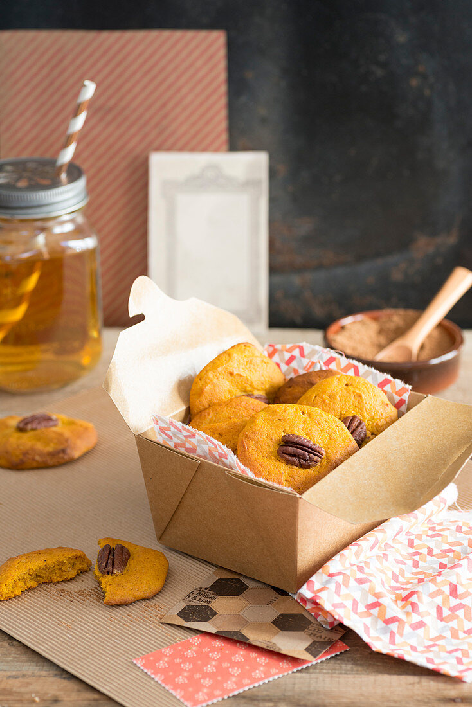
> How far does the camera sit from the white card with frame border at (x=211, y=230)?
I'd say 99 centimeters.
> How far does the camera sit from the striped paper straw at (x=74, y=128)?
I'd say 85 centimeters.
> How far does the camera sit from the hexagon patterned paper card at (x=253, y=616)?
I'd say 64 centimeters.
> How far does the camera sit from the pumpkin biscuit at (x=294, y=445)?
I'd say 65 centimeters.
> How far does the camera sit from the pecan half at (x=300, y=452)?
I'd say 65 centimeters.
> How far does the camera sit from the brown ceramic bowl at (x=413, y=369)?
I'd say 84 centimeters.
